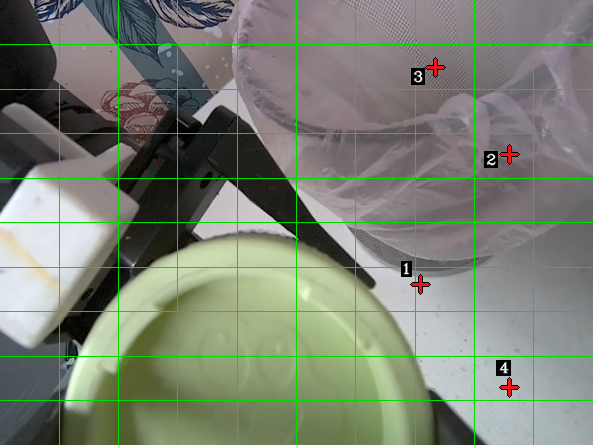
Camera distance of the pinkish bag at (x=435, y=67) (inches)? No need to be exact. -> 17
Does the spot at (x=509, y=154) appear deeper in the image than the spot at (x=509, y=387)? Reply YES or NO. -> NO
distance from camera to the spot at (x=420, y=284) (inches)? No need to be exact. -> 18
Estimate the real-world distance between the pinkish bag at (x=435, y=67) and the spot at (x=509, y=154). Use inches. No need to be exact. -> 9
